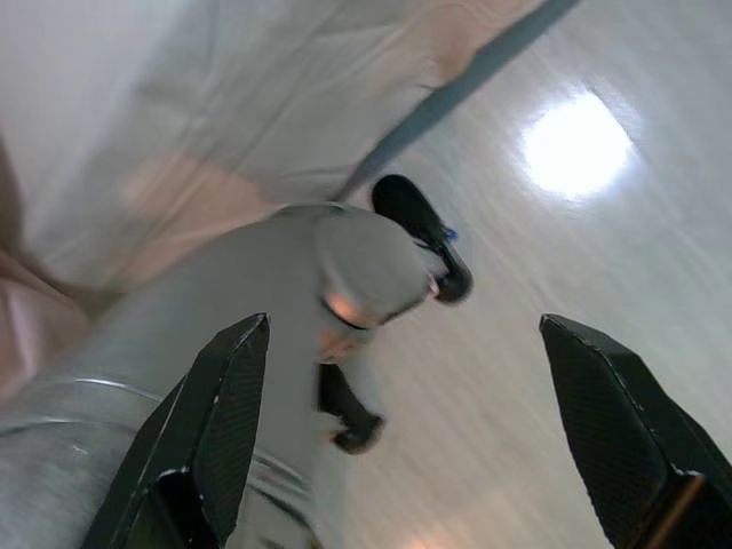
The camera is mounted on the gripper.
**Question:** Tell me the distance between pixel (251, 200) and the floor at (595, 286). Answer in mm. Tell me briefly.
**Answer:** About 459 mm apart.

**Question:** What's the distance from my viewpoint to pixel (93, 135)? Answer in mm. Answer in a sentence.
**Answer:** That's 229 mm.

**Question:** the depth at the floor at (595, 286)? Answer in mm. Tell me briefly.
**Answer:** Estimated at 595 mm.

